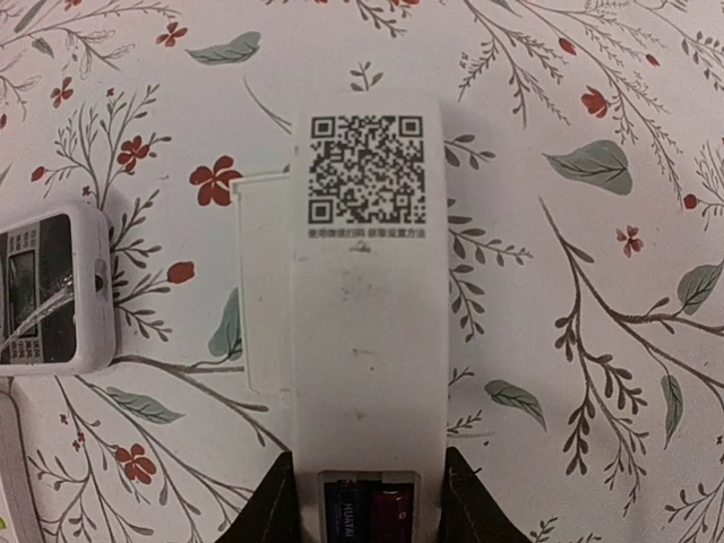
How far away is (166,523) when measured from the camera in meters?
0.099

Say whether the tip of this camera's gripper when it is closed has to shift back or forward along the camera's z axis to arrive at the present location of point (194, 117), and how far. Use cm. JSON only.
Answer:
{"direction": "forward", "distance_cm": 1.8}

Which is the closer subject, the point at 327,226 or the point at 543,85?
the point at 327,226

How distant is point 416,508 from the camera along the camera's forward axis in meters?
0.079

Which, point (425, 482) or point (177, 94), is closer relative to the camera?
point (425, 482)

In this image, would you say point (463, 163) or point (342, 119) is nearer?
point (342, 119)

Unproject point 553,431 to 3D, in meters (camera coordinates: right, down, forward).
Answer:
(0.058, 0.049, 0.100)

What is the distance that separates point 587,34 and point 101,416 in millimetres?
224

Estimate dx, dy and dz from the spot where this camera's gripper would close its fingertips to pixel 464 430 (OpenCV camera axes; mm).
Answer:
(27, -6, 8)

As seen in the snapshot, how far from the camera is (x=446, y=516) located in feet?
0.226

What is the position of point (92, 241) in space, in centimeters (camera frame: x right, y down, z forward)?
(-8.1, -0.8, 9.6)

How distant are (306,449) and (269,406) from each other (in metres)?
0.027

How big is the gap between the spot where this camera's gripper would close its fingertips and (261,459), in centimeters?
3.2

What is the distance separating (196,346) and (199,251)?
2.8cm

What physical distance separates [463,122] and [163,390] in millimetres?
123

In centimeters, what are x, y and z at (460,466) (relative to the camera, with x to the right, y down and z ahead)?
(2.3, 4.6, 8.0)

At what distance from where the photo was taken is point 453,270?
10.5 cm

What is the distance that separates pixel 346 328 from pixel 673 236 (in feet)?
0.386

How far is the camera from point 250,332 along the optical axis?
10.4 cm

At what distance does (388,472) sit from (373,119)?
3.14 inches

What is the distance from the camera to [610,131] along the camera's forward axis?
0.357 feet

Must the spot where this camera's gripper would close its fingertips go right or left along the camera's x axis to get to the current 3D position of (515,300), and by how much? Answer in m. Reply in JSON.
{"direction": "right", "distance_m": 0.042}

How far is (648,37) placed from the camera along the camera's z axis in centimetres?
11.3

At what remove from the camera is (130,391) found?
103mm

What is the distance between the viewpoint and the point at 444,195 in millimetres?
81
